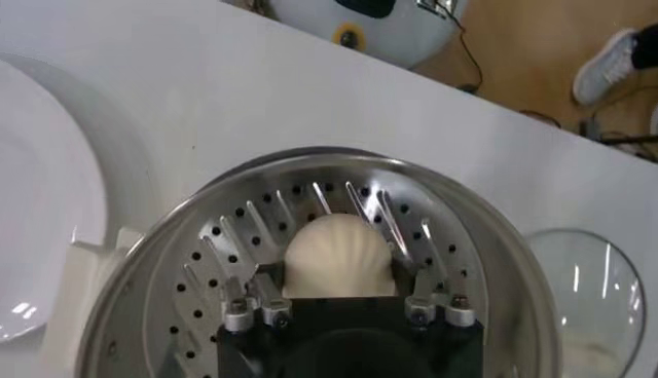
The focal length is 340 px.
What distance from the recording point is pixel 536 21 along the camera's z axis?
48.27 inches

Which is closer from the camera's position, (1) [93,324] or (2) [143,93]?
(1) [93,324]

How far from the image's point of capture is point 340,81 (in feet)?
1.293

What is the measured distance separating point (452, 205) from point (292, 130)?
214mm

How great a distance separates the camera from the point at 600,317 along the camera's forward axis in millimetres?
485

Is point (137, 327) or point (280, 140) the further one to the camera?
point (280, 140)

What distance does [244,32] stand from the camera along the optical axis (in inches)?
14.66

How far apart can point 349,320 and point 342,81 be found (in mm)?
309

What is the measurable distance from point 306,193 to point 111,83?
10.70 inches

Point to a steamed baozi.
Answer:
(338, 259)

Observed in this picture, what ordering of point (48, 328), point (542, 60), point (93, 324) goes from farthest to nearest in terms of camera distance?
point (542, 60)
point (48, 328)
point (93, 324)

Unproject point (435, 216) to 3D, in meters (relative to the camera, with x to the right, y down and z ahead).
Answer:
(0.083, 0.017, 0.270)

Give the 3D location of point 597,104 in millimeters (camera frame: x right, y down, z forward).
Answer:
(1026, -349, 1289)

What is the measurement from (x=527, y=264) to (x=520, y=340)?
0.073 metres

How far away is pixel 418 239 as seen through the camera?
27.5cm

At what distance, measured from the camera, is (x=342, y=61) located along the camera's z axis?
390mm

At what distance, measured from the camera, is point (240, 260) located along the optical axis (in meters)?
0.261

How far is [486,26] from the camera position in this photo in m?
1.203
